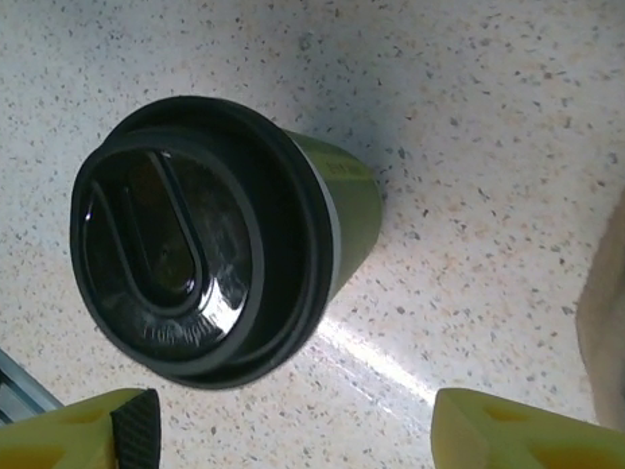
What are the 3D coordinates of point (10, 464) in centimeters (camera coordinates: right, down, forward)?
(-4.1, 3.1, 7.0)

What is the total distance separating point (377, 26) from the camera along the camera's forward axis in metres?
0.240

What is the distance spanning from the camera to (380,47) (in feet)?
0.791

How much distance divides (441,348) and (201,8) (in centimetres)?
21.0

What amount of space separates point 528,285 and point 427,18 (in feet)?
0.409

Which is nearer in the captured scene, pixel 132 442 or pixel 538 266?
pixel 132 442

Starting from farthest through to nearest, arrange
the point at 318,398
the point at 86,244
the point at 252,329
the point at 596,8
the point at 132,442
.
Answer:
the point at 318,398 → the point at 596,8 → the point at 86,244 → the point at 252,329 → the point at 132,442

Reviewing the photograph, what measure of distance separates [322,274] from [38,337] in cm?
29.1

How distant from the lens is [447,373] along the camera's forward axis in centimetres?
25.2

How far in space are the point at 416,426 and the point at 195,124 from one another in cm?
18.8

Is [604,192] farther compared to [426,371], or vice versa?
[426,371]

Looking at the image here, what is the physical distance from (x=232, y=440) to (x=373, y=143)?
0.610ft

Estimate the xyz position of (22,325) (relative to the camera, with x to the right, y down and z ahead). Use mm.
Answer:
(-204, 64, 359)

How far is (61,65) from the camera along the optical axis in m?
0.314

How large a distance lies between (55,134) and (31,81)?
0.039m

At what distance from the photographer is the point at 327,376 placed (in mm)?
275

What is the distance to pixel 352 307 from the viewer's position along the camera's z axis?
265mm

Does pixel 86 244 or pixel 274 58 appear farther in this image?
pixel 274 58

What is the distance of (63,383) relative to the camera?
35.1cm

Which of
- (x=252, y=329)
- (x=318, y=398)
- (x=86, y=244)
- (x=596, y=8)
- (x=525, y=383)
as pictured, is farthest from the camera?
(x=318, y=398)

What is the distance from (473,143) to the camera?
0.233 metres

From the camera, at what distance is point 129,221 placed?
0.505 feet

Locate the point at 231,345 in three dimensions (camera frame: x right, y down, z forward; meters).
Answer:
(-0.022, 0.029, 0.140)
